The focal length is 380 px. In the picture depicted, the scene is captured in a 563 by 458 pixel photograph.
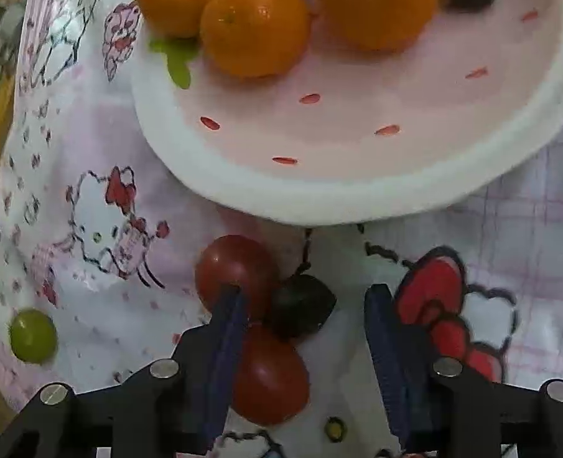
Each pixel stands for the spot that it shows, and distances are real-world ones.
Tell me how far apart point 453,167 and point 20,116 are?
278mm

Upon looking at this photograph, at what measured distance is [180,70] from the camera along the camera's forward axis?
0.520 feet

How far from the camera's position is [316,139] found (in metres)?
0.14

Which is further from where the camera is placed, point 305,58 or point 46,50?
point 46,50

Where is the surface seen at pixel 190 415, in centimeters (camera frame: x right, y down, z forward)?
(-1.9, 3.9, 7.2)

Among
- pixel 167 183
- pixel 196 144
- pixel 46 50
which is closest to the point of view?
pixel 196 144

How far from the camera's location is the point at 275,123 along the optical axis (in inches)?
5.73

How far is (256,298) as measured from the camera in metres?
0.13

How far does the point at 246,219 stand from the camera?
150 millimetres

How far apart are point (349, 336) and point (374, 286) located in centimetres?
2.2

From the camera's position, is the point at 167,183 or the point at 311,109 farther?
the point at 167,183

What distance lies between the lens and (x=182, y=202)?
6.44 inches

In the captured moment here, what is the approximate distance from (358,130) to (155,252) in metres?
0.10

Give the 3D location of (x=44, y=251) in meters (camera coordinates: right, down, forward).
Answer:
(-0.139, 0.015, 0.194)

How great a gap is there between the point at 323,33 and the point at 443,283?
0.11 metres

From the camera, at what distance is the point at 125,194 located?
0.580 feet

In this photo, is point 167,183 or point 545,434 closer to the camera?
point 545,434

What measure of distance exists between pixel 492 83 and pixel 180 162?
0.11 meters

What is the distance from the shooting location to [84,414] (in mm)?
70

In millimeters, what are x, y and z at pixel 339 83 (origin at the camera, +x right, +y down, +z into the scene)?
(22, -56, 139)

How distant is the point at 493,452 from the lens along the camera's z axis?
0.171ft

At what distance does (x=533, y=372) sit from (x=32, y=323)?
231 mm

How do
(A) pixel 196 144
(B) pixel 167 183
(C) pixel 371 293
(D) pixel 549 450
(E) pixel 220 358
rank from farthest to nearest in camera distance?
(B) pixel 167 183 > (A) pixel 196 144 > (C) pixel 371 293 > (E) pixel 220 358 > (D) pixel 549 450
